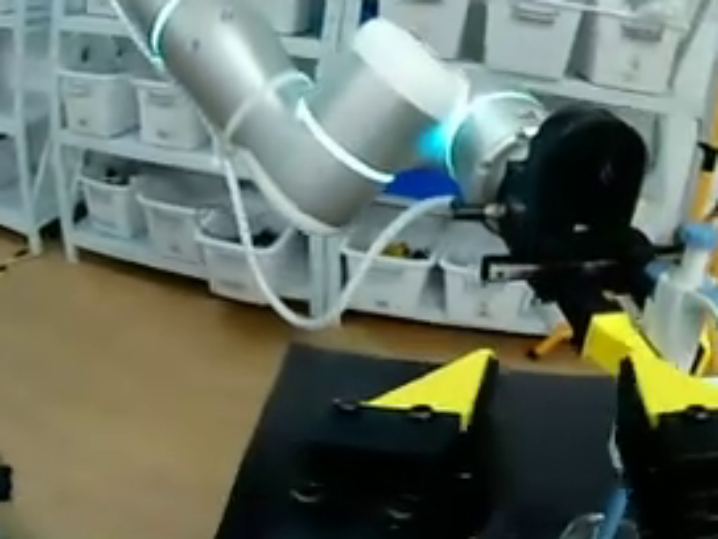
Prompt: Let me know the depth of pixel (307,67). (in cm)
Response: Approx. 202.4 cm.

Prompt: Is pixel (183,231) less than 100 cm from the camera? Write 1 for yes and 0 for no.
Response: 0

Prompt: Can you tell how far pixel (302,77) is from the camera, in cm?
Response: Approx. 45.0 cm.

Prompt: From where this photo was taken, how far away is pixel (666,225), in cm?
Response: Approx. 164.3 cm.

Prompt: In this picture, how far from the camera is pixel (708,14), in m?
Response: Approx. 1.547 m.

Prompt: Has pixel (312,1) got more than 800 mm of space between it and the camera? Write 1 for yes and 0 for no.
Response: 1

